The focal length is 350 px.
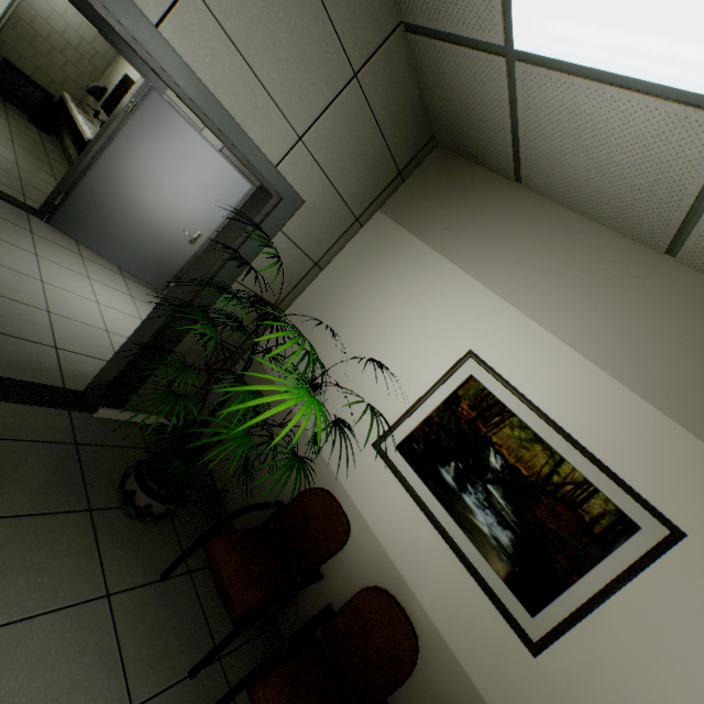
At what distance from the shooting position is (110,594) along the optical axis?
181cm

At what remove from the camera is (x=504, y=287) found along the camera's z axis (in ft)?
7.43

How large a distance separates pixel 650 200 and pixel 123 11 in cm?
247

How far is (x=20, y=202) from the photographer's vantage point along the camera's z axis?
4113 millimetres

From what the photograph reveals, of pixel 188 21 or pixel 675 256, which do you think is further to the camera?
pixel 675 256

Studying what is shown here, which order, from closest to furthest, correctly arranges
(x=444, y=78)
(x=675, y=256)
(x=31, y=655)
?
1. (x=31, y=655)
2. (x=675, y=256)
3. (x=444, y=78)

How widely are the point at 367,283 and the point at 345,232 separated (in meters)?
0.49

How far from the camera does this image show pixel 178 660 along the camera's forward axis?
1.82 meters

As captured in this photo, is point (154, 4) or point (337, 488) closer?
point (154, 4)

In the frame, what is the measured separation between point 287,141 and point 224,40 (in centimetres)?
55

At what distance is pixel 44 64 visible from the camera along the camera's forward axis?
6.74m

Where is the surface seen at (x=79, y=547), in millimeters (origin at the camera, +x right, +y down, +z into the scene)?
(-1449, 1039, 1874)

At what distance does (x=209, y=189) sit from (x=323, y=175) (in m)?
3.04

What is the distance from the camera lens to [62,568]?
5.73 ft

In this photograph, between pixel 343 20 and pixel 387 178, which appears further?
pixel 387 178

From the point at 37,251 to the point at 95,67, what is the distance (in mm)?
6163

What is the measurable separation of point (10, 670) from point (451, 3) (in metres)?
3.45

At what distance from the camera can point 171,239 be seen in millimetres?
4855

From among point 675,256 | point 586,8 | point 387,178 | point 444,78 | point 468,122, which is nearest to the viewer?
point 586,8

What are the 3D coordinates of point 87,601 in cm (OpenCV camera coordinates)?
(-129, 122, 172)

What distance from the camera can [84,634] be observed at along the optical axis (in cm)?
162

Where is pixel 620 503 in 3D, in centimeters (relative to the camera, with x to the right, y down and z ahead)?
(130, 73, 170)

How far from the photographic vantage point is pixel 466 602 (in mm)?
1865
